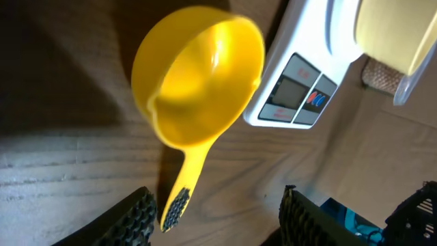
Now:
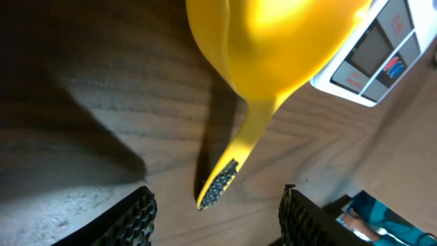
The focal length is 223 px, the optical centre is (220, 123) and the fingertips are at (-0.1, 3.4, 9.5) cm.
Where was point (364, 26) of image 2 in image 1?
[274, 80]
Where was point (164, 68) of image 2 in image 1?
[122, 129]
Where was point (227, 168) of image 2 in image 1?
[180, 195]
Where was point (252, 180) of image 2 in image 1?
[210, 201]
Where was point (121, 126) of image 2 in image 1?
[90, 174]
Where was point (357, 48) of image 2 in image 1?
[274, 94]
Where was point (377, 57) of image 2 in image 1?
[296, 95]
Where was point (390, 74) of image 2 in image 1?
[315, 103]
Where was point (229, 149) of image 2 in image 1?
[178, 181]
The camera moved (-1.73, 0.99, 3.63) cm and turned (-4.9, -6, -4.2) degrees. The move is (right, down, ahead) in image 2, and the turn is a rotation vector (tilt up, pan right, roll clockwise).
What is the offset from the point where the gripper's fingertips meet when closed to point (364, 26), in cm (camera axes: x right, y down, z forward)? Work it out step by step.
In image 1: (274, 80)
Lens distortion: small
With the camera's turn undone = (274, 80) rotated by (4.9, 6, 4.2) degrees = (305, 63)
Disparity in x = 305 - 364 = -59 px
Pixels from centre = 305 - 220 = 85 px
Depth = (focal length * move right - pixels from centre * move ahead) / disparity = (223 * (-1.73) - 85 * 3.63) / (-59) = (-385.79 - 308.55) / (-59) = -694.34 / (-59) = 11.8 cm
Right of the camera ~ 7.8 cm
Down from the camera ~ -5.2 cm
From the fingertips = (right, down, depth) - fingertips = (7.8, -5.2, 11.8) - (-0.1, 3.4, 9.5) = (7.9, -8.6, 2.3) cm
Is that point where the fingertips would close? no
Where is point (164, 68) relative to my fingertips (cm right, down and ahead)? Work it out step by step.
In image 1: (122, 129)
Lens distortion: small
With the camera's turn undone = (122, 129) rotated by (4.9, 6, 4.2) degrees = (149, 104)
Disparity in y = 104 - 68 = 36 px
Pixels from centre = 104 - 123 = -19 px
Depth = (focal length * move down - pixels from centre * move ahead) / disparity = (223 * 0.99 - (-19) * 3.63) / 36 = (220.77 - (-68.97)) / 36 = 289.74 / 36 = 8.0 cm
Right of the camera = (x - centre x) * depth / focal length = (164 - 220) * 8.0 / 223 = -2.0 cm
Down from the camera = (y - centre y) * depth / focal length = (68 - 123) * 8.0 / 223 = -2.0 cm
From the fingertips = (right, down, depth) - fingertips = (-2.0, -2.0, 8.0) - (-0.1, 3.4, 9.5) = (-1.9, -5.4, -1.5) cm
Is that point where the fingertips would close? no
